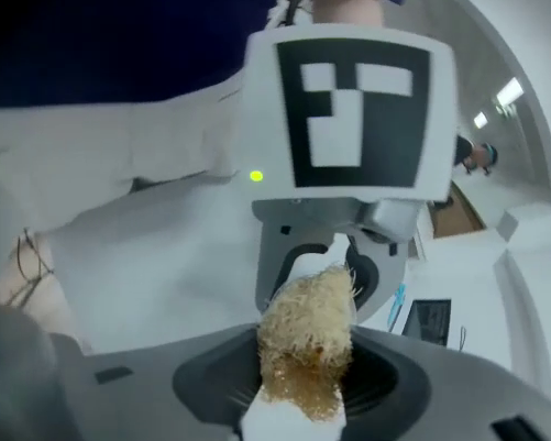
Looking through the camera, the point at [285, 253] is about 13.3 cm away.
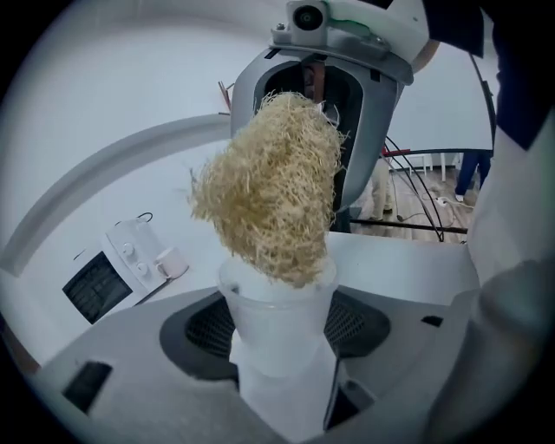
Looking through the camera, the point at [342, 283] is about 17.3 cm away.
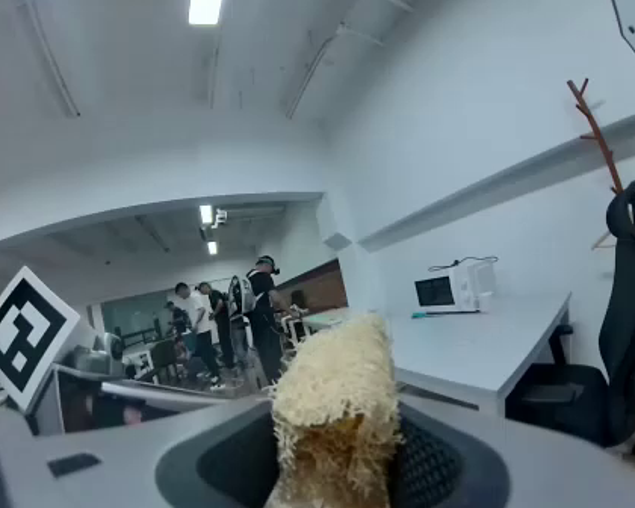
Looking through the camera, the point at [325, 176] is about 257.4 cm away.
